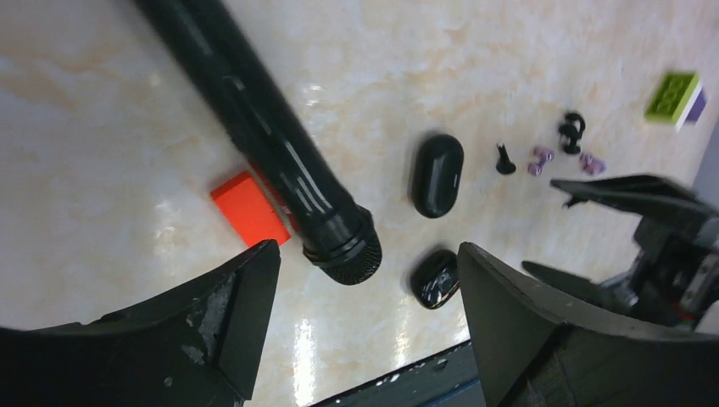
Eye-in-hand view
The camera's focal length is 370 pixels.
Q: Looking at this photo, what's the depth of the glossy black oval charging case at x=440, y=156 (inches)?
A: It's 10.7 in away.
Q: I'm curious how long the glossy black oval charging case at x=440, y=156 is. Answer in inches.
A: Best guess, 2.5 in.
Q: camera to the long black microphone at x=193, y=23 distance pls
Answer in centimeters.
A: Approximately 15.7 cm.
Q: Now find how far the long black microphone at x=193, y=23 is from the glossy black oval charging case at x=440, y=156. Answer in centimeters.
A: That's roughly 17.8 cm.
